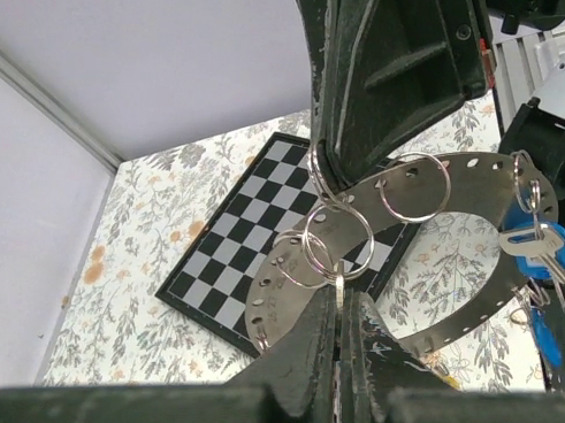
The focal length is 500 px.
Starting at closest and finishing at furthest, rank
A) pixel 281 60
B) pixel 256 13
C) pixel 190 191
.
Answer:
pixel 256 13
pixel 281 60
pixel 190 191

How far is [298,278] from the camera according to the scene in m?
0.166

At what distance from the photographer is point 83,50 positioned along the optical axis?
84.7 centimetres

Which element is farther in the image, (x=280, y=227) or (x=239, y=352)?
(x=280, y=227)

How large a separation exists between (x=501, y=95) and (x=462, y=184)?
23.00 inches

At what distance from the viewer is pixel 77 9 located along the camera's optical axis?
0.791m

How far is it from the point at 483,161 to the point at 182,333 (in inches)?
24.00

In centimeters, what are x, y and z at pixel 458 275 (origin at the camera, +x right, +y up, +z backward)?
(20.4, -7.4, -54.7)

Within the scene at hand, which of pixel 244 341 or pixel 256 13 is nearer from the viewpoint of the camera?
pixel 244 341

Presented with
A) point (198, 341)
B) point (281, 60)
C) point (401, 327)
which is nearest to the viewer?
point (401, 327)

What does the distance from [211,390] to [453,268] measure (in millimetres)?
563

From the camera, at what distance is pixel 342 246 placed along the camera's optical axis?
0.547 feet

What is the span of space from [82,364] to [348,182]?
72.0 cm

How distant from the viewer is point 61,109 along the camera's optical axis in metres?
0.948

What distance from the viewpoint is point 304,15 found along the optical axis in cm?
18.4

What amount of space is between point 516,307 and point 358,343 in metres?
0.465

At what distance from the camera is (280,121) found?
867mm

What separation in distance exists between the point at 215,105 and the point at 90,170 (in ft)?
0.943

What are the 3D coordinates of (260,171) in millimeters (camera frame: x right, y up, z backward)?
(-30, 60, -786)

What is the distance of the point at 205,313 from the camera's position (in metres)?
0.674

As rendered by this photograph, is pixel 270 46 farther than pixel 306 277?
Yes

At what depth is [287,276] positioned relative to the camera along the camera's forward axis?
16.7 centimetres

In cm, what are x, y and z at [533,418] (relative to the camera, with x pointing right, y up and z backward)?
(1.6, -1.4, -2.9)
